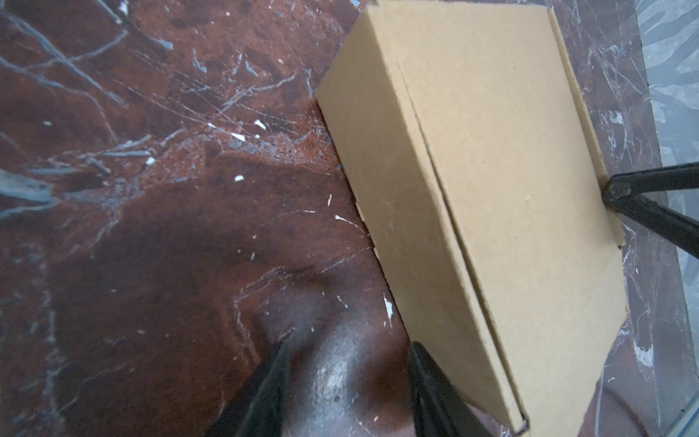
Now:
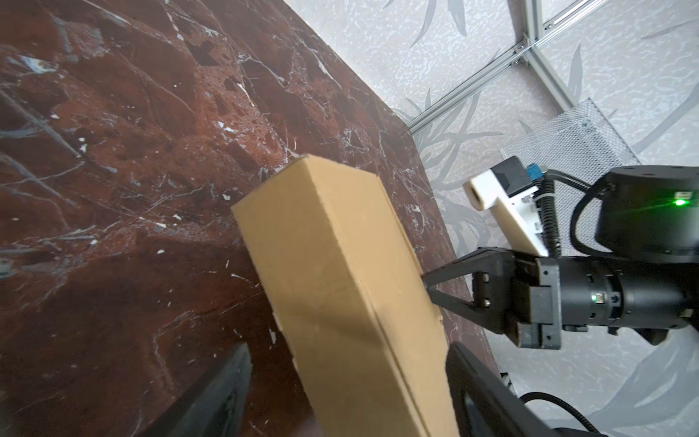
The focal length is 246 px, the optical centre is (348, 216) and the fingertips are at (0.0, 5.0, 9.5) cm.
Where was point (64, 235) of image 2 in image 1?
[112, 150]
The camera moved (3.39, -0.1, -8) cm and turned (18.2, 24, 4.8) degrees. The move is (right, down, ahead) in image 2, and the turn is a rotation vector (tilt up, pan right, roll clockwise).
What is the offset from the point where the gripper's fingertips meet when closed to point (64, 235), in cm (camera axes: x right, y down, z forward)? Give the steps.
In image 1: (112, 150)
Lens distortion: small
Corrected for the turn = (112, 150) rotated by (-18.2, -24, -4.8) degrees = (-237, 252)
Parallax in x = -237 − 64 = -301 px
Pixels from centre = -237 − 348 = -585 px
Depth = (focal length × move right − pixels from centre × move ahead) ÷ parallax = (246 × 3.39 − (-585) × (-8)) ÷ (-301) = (833.94 − 4680) ÷ (-301) = -3846.06 ÷ (-301) = 12.8 cm
Right of the camera = (x − centre x) × depth ÷ focal length = (64 − 348) × 12.8 ÷ 246 = -14.8 cm
Down from the camera = (y − centre y) × depth ÷ focal length = (235 − 216) × 12.8 ÷ 246 = 1.0 cm
From the fingertips = (right, down, depth) − fingertips = (-14.8, 1.0, 12.8) − (0.0, 5.0, 9.5) = (-14.8, -4.0, 3.3) cm
Would the fingertips close on that exact spot? no
